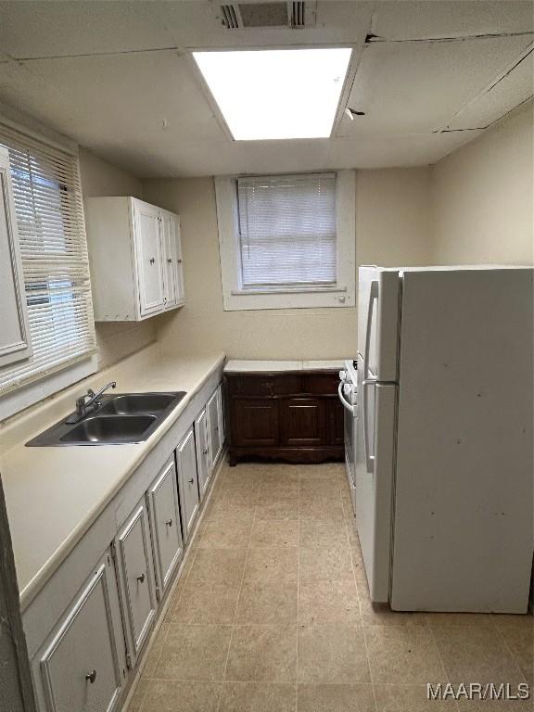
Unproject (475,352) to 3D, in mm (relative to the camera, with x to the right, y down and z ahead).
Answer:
(905, -14, 1959)

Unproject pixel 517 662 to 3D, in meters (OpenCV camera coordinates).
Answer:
(1.07, 1.30, 1.92)

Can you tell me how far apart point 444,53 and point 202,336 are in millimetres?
2884

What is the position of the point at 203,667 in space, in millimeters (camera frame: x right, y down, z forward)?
(-273, 1335, 1934)

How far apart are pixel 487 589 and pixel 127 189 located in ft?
11.6

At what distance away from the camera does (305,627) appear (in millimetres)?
2141

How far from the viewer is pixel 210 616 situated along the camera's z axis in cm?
222

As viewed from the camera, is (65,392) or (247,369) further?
(247,369)

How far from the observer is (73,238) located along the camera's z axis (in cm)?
268

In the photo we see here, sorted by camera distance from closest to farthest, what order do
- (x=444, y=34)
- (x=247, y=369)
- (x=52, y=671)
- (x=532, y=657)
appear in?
(x=52, y=671)
(x=444, y=34)
(x=532, y=657)
(x=247, y=369)

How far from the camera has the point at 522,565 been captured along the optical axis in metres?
2.13

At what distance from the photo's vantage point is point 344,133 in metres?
2.69

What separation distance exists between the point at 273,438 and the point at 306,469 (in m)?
0.37

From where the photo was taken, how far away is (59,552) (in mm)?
1270

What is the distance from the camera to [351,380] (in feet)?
9.64

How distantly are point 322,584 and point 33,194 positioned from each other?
2.53 meters

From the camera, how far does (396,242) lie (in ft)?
12.8

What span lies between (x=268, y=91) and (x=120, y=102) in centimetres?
68

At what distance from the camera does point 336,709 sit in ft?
5.68

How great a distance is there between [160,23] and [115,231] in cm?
157

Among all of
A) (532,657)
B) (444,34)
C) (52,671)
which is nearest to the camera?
(52,671)

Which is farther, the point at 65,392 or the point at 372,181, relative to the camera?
the point at 372,181

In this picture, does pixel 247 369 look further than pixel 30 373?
Yes
